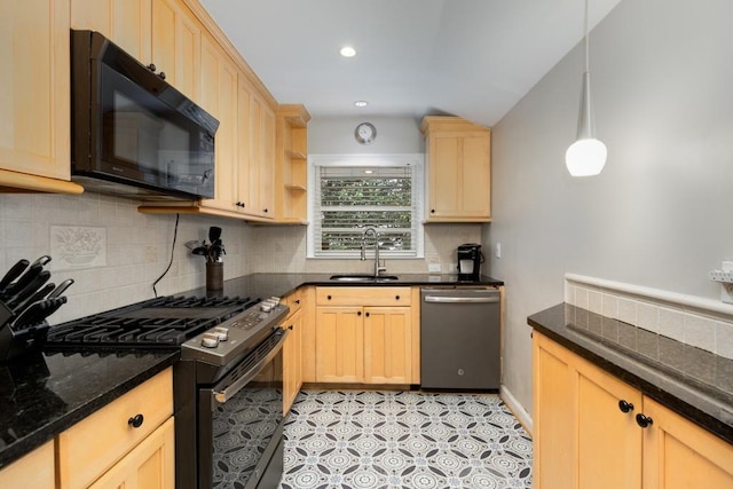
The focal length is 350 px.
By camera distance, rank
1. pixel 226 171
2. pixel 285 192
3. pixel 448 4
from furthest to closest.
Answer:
pixel 285 192 → pixel 226 171 → pixel 448 4

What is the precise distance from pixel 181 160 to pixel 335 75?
147 centimetres

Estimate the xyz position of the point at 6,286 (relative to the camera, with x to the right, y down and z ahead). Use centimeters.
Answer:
(-106, 13, 103)

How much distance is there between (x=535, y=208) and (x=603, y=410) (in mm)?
1521

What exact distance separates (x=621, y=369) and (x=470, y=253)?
2.34m

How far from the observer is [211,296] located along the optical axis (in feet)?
6.85

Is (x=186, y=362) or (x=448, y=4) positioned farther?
(x=448, y=4)

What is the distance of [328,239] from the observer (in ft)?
11.7

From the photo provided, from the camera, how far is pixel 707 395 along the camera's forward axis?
2.48ft

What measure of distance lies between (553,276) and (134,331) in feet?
6.83

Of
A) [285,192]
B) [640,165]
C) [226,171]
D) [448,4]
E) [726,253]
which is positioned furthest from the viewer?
[285,192]

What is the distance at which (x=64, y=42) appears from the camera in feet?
3.30

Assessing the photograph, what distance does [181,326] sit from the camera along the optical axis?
1306 mm

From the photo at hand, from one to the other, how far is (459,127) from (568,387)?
249cm

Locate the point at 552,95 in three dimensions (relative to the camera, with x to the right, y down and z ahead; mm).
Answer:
(1103, -883, 2070)

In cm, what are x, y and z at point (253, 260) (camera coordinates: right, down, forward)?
(-113, 16, 351)

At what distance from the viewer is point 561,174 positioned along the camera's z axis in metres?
1.96

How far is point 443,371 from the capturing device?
288cm

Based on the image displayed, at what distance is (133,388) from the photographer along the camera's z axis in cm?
92

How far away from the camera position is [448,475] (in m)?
1.93

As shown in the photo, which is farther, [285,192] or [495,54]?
[285,192]

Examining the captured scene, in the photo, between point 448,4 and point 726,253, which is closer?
point 726,253

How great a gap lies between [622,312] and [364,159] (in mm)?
2587
